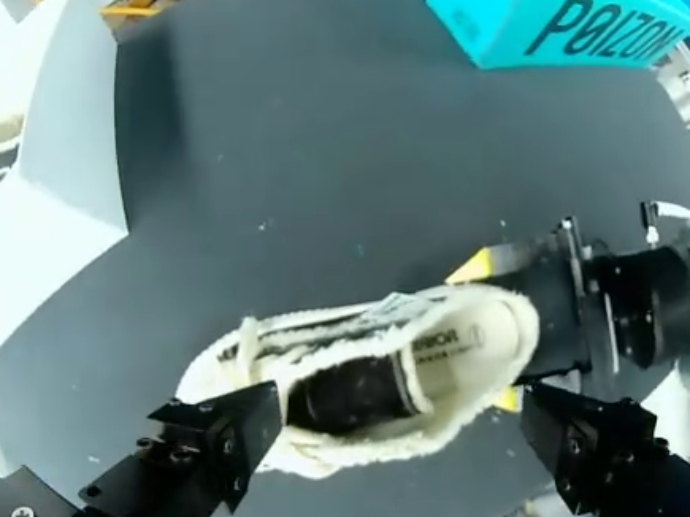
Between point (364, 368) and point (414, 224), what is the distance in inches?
5.14

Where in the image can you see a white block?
[40,183]

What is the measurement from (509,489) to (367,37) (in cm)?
47.0

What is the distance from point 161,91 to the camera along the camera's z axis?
275 mm

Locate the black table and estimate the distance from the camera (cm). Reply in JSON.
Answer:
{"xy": [279, 121], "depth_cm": 27.4}

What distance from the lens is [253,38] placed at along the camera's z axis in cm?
29.1

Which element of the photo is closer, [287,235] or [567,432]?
[567,432]

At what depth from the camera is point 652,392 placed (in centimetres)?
25.1

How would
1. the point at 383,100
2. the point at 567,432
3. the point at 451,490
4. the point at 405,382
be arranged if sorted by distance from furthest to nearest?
the point at 383,100 > the point at 451,490 > the point at 405,382 > the point at 567,432

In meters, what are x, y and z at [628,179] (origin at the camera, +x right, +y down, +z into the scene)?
(0.341, -0.103, 0.293)

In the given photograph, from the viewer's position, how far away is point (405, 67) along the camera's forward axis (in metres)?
0.29

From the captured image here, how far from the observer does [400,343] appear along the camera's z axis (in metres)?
0.17

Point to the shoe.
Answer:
(360, 389)

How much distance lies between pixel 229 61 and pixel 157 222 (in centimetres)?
17.4

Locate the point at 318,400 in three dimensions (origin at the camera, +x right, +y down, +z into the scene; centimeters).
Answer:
(-1.7, 7.9, 17.6)

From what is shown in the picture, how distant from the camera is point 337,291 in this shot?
0.25m

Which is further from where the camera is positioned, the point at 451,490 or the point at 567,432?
the point at 451,490

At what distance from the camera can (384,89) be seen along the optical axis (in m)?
0.29

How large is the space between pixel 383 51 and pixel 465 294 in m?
0.26

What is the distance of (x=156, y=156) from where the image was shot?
0.859 feet
